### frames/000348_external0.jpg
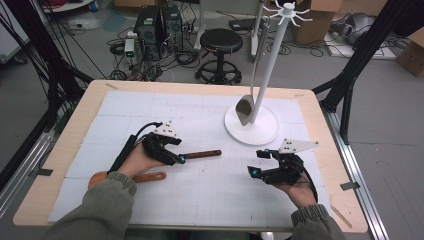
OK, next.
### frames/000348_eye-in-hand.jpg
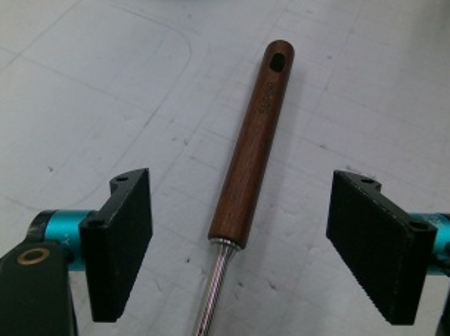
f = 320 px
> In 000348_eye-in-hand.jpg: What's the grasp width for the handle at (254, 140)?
1.7 centimetres.
